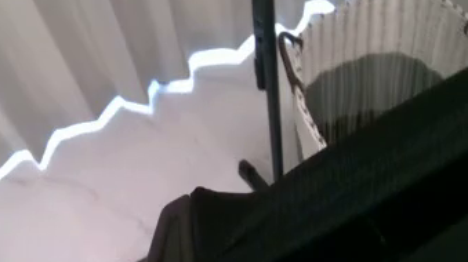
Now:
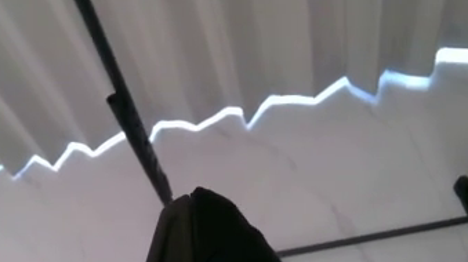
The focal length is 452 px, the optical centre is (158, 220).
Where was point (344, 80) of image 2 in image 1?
[118, 99]
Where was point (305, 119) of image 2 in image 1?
[96, 146]
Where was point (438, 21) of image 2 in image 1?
[173, 28]
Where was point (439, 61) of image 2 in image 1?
[194, 65]
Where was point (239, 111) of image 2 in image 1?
[28, 154]
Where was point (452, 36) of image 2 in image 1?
[195, 41]
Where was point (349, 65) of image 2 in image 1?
[116, 83]
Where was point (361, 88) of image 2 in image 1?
[137, 103]
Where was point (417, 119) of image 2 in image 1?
[193, 119]
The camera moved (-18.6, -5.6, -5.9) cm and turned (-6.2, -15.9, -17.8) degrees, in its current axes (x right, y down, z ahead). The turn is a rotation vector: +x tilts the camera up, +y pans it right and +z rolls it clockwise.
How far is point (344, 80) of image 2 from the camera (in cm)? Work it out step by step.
In image 1: (118, 99)
Lens distortion: small
With the camera's turn undone = (118, 99) rotated by (6.2, 15.9, 17.8) degrees = (293, 55)
Shift in x = 293 - 344 = -51 px
Pixels from centre = 293 - 158 = 135 px
Depth = (focal length * move right - pixels from centre * move ahead) / shift = (452 * (-18.6) - 135 * (-5.9)) / (-51) = (-8407.2 - (-796.5)) / (-51) = -7610.7 / (-51) = 149.2 cm
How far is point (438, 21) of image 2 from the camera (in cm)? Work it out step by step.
In image 1: (173, 28)
Lens distortion: small
With the camera's turn undone = (173, 28) rotated by (6.2, 15.9, 17.8) degrees = (381, -12)
Shift in x = 381 - 438 = -57 px
Pixels from centre = 381 - 158 = 223 px
Depth = (focal length * move right - pixels from centre * move ahead) / shift = (452 * (-18.6) - 223 * (-5.9)) / (-57) = (-8407.2 - (-1315.7)) / (-57) = -7091.5 / (-57) = 124.4 cm
